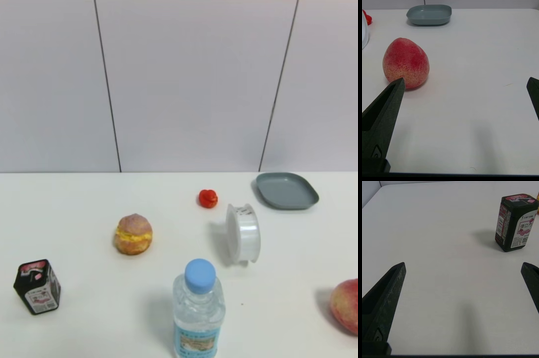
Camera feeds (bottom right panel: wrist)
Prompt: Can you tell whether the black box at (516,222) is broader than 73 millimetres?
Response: No.

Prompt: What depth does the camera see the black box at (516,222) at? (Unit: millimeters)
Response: 227 millimetres.

